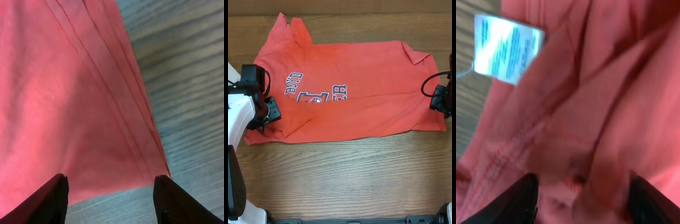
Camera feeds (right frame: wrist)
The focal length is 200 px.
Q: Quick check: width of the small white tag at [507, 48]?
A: 3 centimetres
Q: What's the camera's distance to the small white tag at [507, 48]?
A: 11 centimetres
